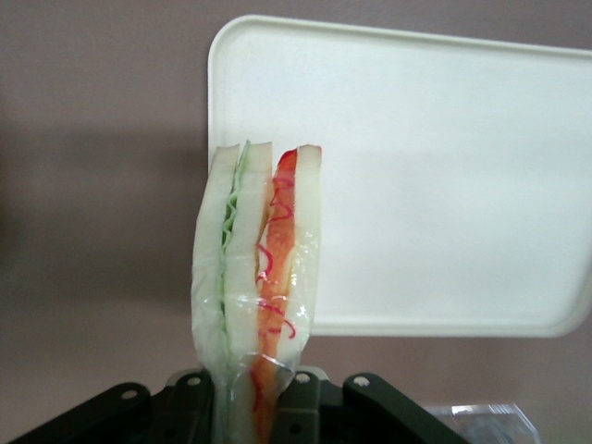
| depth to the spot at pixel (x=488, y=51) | 11.4 inches. |
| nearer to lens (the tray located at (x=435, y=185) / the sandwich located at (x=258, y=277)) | The sandwich. |
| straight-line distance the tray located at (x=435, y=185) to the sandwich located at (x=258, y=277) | 9.7 inches. |
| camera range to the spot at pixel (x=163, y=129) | 11.4 inches. |
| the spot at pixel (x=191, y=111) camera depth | 11.3 inches. |
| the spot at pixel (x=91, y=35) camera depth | 10.3 inches. |
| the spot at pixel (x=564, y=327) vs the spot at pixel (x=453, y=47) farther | The spot at pixel (x=564, y=327). |
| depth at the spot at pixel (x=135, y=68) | 10.7 inches. |
